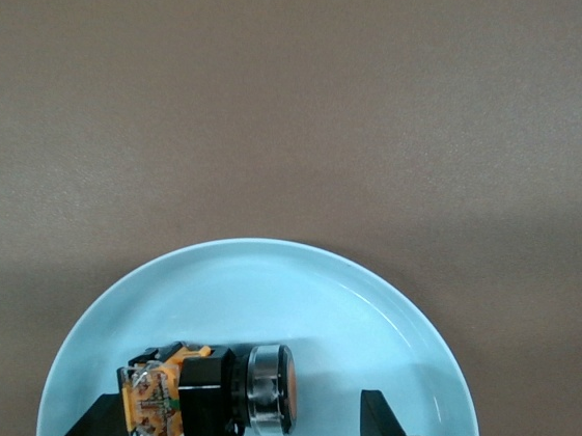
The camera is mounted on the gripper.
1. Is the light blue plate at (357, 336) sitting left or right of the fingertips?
right
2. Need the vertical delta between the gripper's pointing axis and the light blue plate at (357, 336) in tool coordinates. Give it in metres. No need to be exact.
up 0.02 meters
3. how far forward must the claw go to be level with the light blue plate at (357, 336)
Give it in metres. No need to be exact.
roughly 0.01 meters
